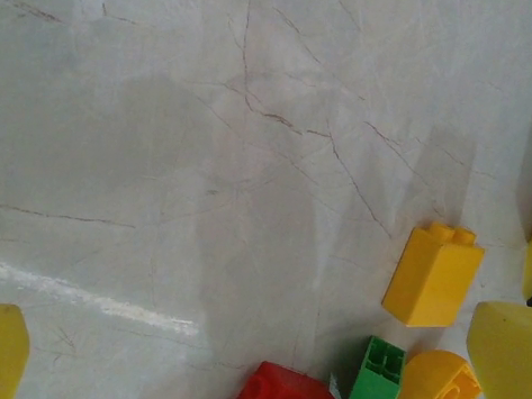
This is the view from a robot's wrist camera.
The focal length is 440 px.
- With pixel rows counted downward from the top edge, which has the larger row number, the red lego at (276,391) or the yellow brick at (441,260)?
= the red lego
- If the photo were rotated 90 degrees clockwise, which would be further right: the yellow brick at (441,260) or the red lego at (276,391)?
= the yellow brick
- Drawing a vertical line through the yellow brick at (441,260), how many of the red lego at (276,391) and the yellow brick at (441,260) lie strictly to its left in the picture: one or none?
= one
